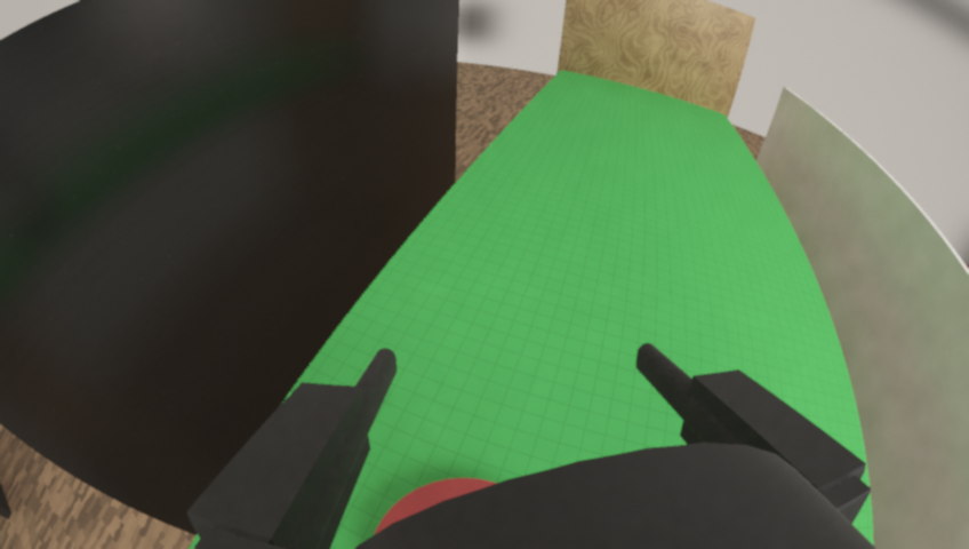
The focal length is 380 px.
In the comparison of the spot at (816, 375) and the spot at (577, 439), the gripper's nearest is the spot at (577, 439).
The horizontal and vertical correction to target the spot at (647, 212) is 20.2 cm right and 5.2 cm up.
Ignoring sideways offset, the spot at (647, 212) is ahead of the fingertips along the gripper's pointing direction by 33.4 cm.
